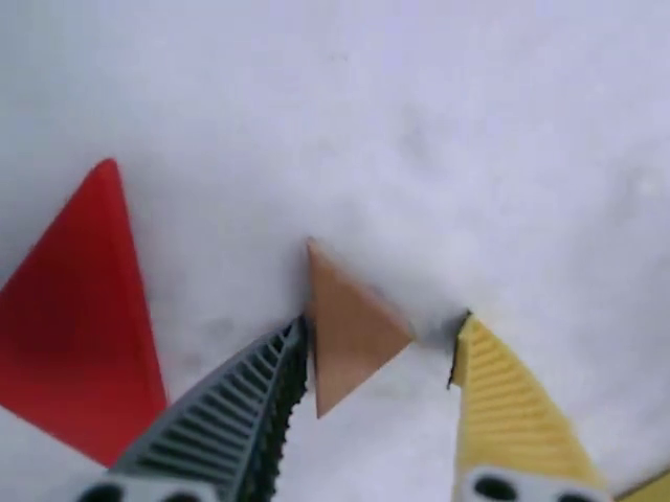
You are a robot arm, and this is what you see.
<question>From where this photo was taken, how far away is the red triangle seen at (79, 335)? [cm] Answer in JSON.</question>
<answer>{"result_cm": 10.7}</answer>
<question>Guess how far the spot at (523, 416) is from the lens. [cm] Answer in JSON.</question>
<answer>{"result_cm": 9.1}</answer>
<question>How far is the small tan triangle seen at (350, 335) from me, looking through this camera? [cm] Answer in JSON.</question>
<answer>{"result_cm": 11.2}</answer>
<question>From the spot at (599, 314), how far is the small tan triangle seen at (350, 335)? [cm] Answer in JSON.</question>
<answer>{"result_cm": 6.1}</answer>
